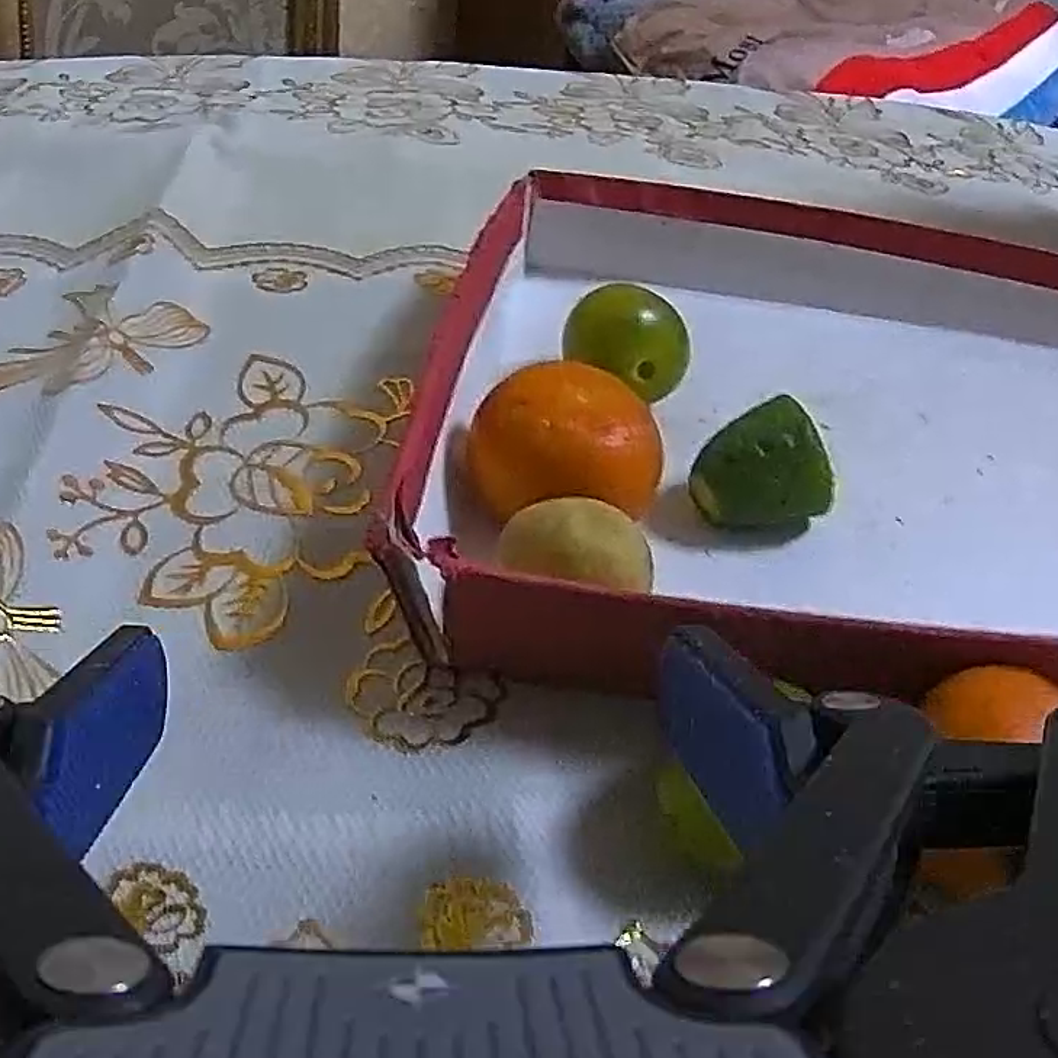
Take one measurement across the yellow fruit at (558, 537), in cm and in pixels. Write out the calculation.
Actual size ≈ 3.0 cm
Edges: (502, 527), (652, 554)
Size in pixels = √((652 - 502)² + (554 - 527)²) = 152 px
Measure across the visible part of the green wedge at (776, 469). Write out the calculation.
Actual size ≈ 3.4 cm
Edges: (702, 522), (823, 438)
Size in pixels = √((823 - 702)² + (522 - 438)²) = 147 px
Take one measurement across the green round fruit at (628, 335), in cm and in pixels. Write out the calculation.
Actual size ≈ 3.5 cm
Edges: (572, 306), (689, 367)
Size in pixels = √((689 - 572)² + (367 - 306)²) = 132 px
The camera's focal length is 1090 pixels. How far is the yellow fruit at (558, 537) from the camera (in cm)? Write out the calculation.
Distance from the camera = focal length × actual size / size in pixels = 1090 × 3.0 / 152 = 21.5 cm
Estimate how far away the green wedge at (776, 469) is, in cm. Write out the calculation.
Distance from the camera = focal length × actual size / size in pixels = 1090 × 3.4 / 147 = 25.2 cm
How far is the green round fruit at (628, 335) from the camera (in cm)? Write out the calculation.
Distance from the camera = focal length × actual size / size in pixels = 1090 × 3.5 / 132 = 28.9 cm
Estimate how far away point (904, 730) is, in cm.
9.2
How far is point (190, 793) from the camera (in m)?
0.18
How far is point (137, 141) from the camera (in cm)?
45.0
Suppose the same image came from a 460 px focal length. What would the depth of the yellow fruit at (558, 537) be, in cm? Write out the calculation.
Distance from the camera = focal length × actual size / size in pixels = 460 × 3.0 / 152 = 9.1 cm
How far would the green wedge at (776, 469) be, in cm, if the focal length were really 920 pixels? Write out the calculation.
Distance from the camera = focal length × actual size / size in pixels = 920 × 3.4 / 147 = 21.3 cm
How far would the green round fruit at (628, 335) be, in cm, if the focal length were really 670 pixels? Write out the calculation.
Distance from the camera = focal length × actual size / size in pixels = 670 × 3.5 / 132 = 17.8 cm
